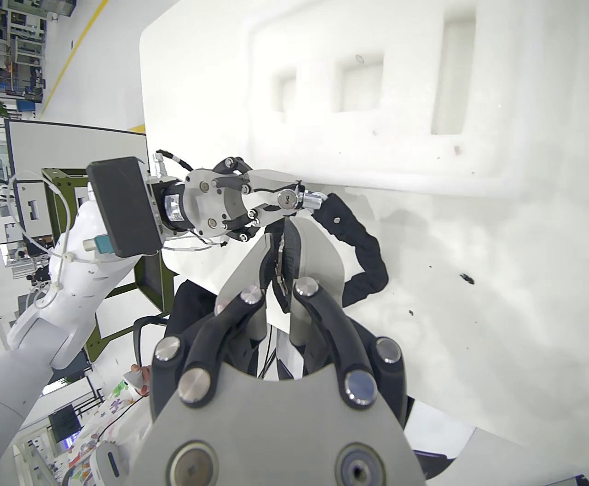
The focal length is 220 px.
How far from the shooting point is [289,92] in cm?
27.7

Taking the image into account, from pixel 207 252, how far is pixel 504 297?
1.631 feet

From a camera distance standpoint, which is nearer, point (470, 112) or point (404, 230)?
point (470, 112)

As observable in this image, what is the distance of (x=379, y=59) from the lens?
201 mm

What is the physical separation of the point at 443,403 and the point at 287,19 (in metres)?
0.52

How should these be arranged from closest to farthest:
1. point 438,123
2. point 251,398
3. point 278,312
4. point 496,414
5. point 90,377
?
1. point 251,398
2. point 438,123
3. point 496,414
4. point 278,312
5. point 90,377

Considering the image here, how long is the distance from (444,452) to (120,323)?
12.839ft

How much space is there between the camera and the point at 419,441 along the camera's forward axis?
517 mm

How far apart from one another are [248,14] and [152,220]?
0.34 m

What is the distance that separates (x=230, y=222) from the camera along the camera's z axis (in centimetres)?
22.7

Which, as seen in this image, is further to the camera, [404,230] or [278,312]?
[278,312]

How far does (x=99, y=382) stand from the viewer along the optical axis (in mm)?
4376

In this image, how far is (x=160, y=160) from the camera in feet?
0.85

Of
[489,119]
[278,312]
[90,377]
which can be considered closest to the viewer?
[489,119]

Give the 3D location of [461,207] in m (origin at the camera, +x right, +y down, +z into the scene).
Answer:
(0.180, -0.028, 0.212)

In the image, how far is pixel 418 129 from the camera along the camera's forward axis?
7.59 inches

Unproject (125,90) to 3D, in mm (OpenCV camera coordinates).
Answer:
(-1481, -1344, 1929)

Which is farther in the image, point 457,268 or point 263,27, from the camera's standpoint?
point 263,27

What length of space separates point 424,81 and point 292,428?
256 mm

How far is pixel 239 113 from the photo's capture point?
0.30 meters

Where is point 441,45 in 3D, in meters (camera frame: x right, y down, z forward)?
(0.133, -0.161, 0.167)

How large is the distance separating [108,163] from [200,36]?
14.51 inches

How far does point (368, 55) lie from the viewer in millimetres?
204
